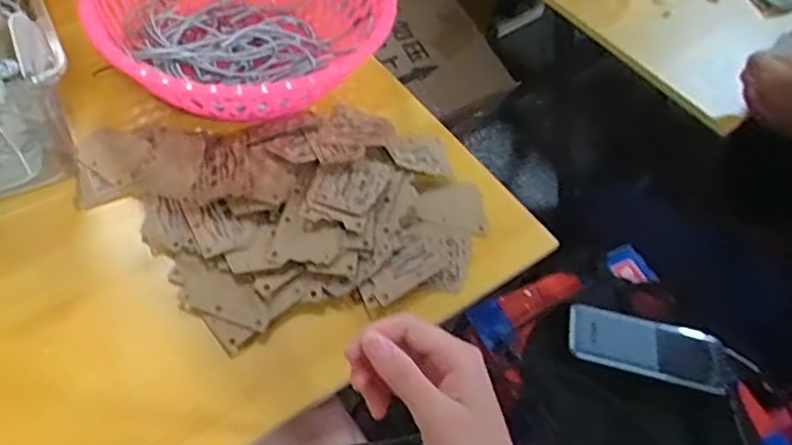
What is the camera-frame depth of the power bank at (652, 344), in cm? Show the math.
Opposite edges: (569, 329), (732, 370)
True size parallel to the image plane ≈ 14.6 cm
Size in the image = √((732 - 569)² + (370 - 329)²) = 168 px
Focal length ≈ 630 px
Distance from the camera = focal length · true size / size in the image = 630 · 14.6 / 168 = 54.8 cm
